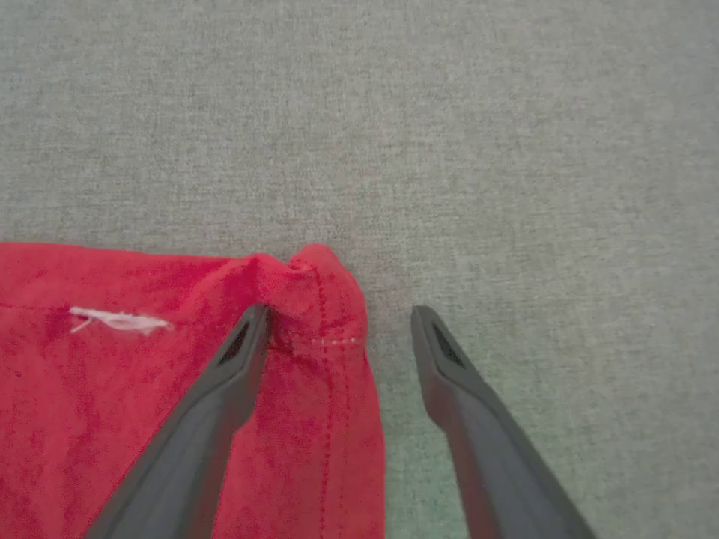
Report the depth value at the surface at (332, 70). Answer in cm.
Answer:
~13.2 cm
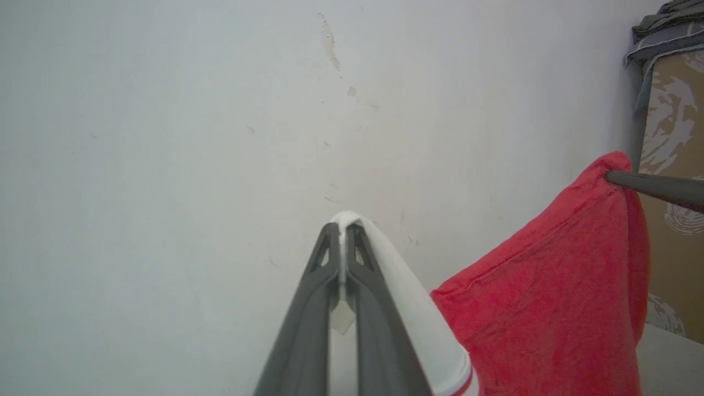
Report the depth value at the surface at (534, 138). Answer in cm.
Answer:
~62.6 cm
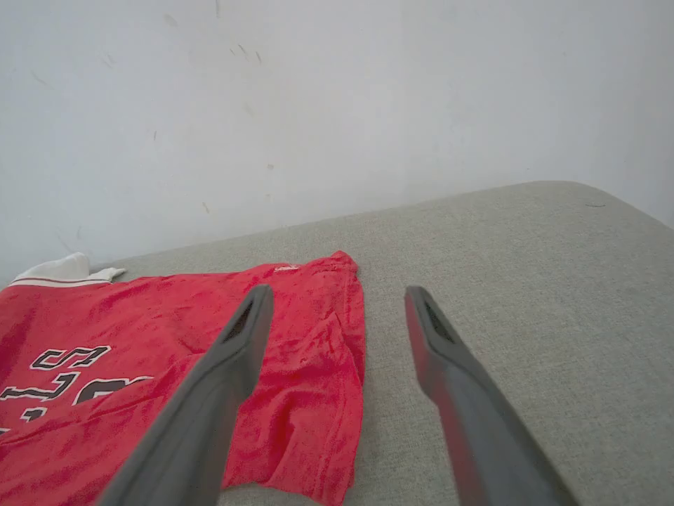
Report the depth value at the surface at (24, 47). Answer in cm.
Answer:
~43.2 cm
